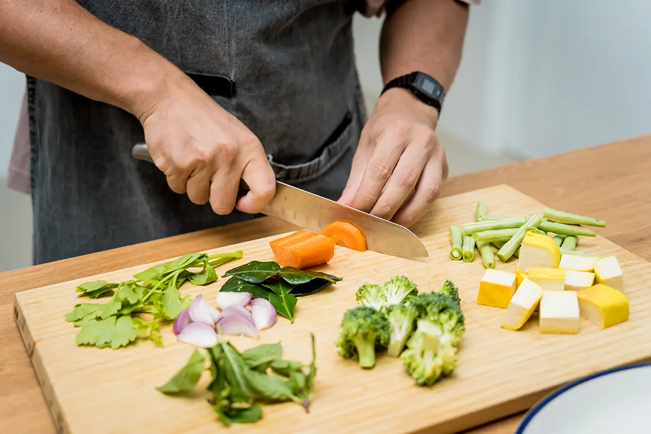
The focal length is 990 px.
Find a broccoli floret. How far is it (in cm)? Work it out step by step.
Pixel: (429, 353)
Opposite edges: (427, 319), (430, 385)
Apparent size = sqrt((430 - 427)^2 + (385 - 319)^2) = 66 px
Physical size ≈ 5.2 cm
Depth = focal length * physical size / apparent size = 990 * 5.2 / 66 = 78.0 cm
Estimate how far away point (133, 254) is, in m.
1.011
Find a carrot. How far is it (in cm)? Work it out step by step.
Pixel: (302, 250)
Opposite edges: (271, 251), (334, 248)
Apparent size = sqrt((334 - 271)^2 + (251 - 248)^2) = 63 px
Physical size ≈ 6.0 cm
Depth = focal length * physical size / apparent size = 990 * 6.0 / 63 = 94.3 cm
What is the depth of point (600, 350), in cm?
82.9
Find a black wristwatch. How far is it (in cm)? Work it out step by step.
Pixel: (420, 88)
Opposite edges: (393, 79), (444, 96)
Apparent size = sqrt((444 - 393)^2 + (96 - 79)^2) = 54 px
Physical size ≈ 6.1 cm
Depth = focal length * physical size / apparent size = 990 * 6.1 / 54 = 111.8 cm
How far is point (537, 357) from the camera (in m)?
0.820
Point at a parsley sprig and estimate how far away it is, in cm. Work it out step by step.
Pixel: (141, 301)
Opposite edges: (77, 333), (241, 251)
Apparent size = sqrt((241 - 77)^2 + (333 - 251)^2) = 183 px
Physical size ≈ 16.2 cm
Depth = focal length * physical size / apparent size = 990 * 16.2 / 183 = 87.6 cm
